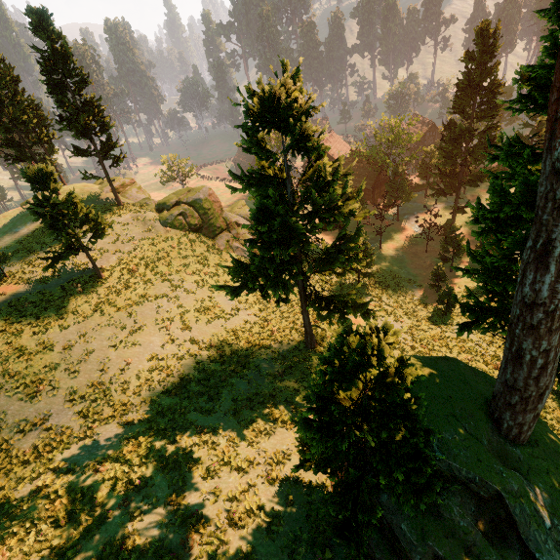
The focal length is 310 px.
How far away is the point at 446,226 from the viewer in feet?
141

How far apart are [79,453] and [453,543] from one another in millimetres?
14837

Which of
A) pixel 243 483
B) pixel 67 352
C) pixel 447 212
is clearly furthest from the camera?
pixel 447 212

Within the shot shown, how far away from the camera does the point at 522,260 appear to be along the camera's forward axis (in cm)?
867

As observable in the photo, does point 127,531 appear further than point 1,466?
No

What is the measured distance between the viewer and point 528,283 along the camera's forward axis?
28.0 feet

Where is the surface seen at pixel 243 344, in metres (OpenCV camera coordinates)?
(-2.71, 4.82, 23.35)

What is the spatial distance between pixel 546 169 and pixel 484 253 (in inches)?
413

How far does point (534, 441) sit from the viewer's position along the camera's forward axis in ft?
39.0

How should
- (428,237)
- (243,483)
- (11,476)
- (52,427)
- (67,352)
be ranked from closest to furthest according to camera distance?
(243,483) < (11,476) < (52,427) < (67,352) < (428,237)

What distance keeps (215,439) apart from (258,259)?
8.64 metres

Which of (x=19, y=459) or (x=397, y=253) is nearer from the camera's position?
(x=19, y=459)

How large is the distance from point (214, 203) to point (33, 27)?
1911 cm

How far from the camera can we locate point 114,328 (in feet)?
69.4

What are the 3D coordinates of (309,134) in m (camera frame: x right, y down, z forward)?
(1.34, -6.53, 13.95)

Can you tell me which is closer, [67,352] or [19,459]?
[19,459]

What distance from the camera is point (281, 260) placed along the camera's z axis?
16784 millimetres

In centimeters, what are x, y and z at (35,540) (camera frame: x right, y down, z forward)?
(-770, 823, 996)

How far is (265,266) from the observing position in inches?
645

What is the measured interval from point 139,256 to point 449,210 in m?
47.0

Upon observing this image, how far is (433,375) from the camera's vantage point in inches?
497

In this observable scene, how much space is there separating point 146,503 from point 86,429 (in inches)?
248

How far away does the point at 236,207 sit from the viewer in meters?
48.5
